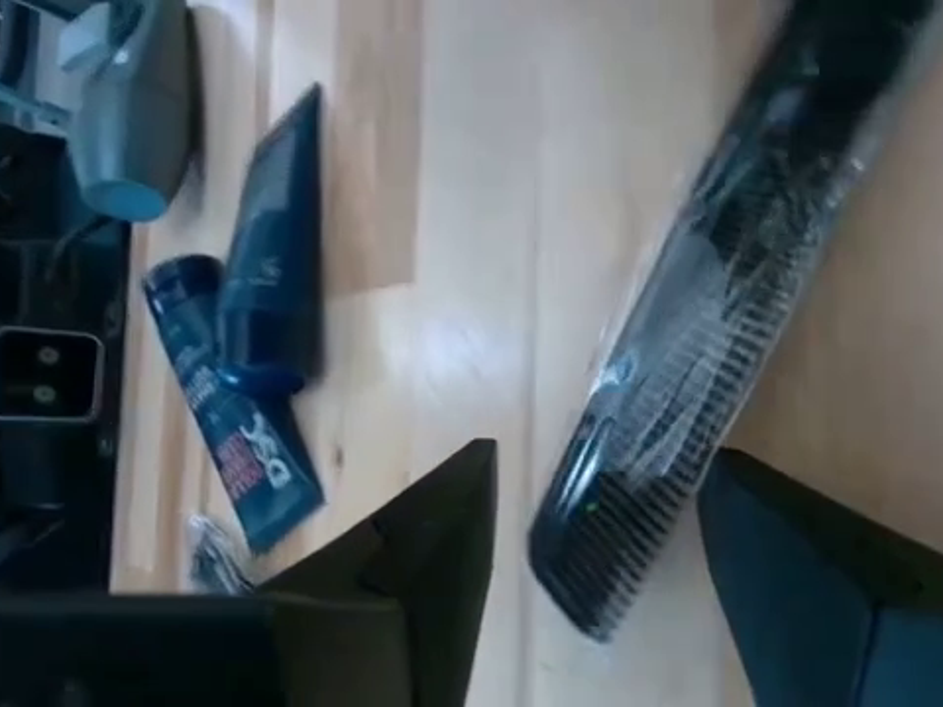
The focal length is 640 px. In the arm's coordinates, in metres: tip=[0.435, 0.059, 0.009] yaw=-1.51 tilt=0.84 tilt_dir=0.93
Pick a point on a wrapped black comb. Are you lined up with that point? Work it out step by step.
Wrapped black comb: pixel (714, 334)
Where the gripper would land if it went straight down: (608, 464)
Gap right in the picture ≈ 0.019 m
Gap up in the picture ≈ 0.021 m
Picture right, in the arm's axes = (cos(yaw), sin(yaw)) = (cos(-1.51), sin(-1.51)) = (0.061, -0.998)
Picture up, in the arm's axes = (-sin(yaw), cos(yaw)) = (0.998, 0.061)
Move = gap right × picture right + gap up × picture up = 0.019 × (0.061, -0.998) + 0.021 × (0.998, 0.061) = (0.022, -0.018) m
Goal = tip + move = (0.435, 0.059) + (0.022, -0.018) = (0.457, 0.041) m
Distance to move = √(0.022² + (-0.018)²) = 0.028 m
Lined up (within 0.02 m)? 0.028 ≥ 0.02, so no
